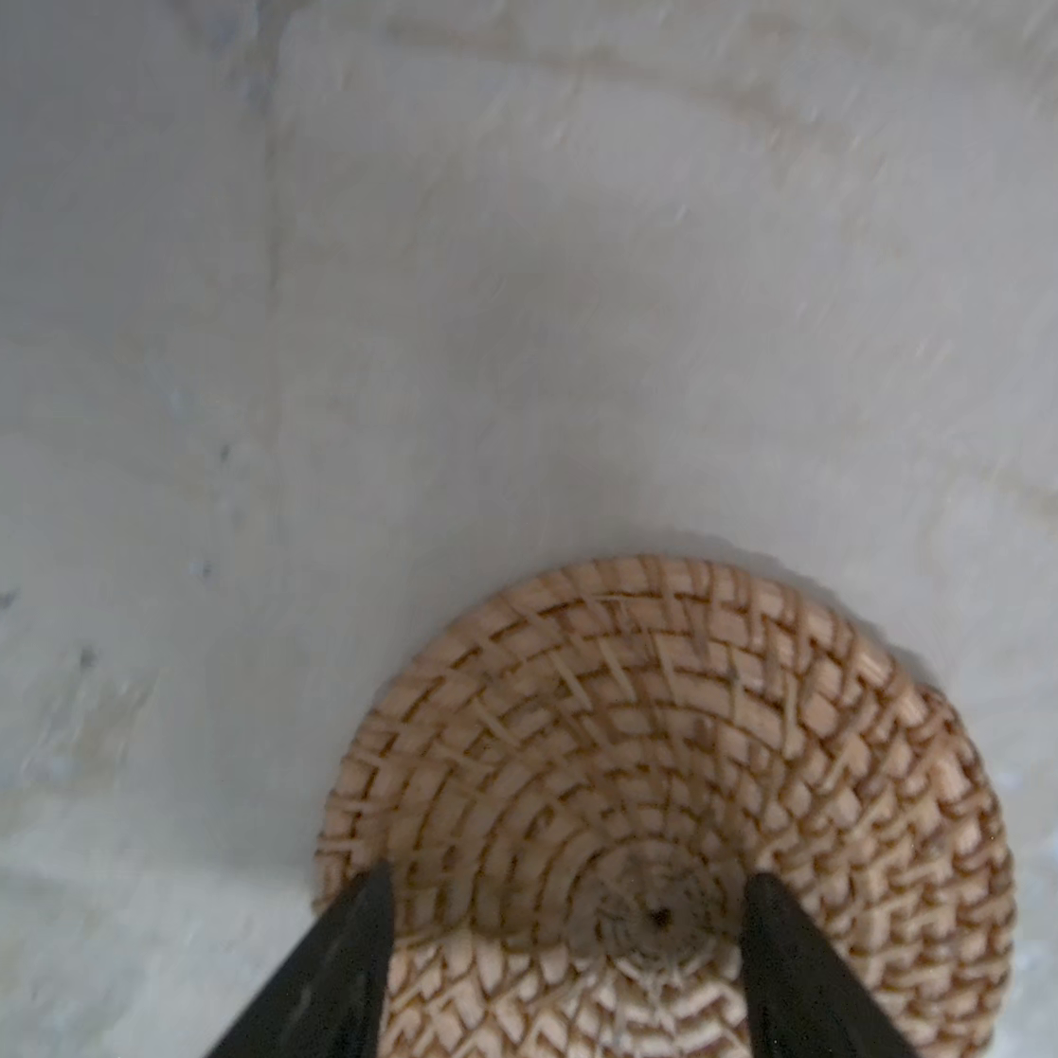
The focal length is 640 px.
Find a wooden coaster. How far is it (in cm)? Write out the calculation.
Position in the image: (652, 731)
Endpoints: (319, 848), (1005, 842)
Apparent size = √((1005 − 319)² + (848 − 842)²) = 686 px
Actual size ≈ 9.9 cm
Distance from the camera = focal length × actual size / apparent size = 640 × 9.9 / 686 = 9.2 cm
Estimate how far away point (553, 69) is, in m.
0.090
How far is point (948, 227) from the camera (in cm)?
8.8
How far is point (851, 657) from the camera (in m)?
0.089
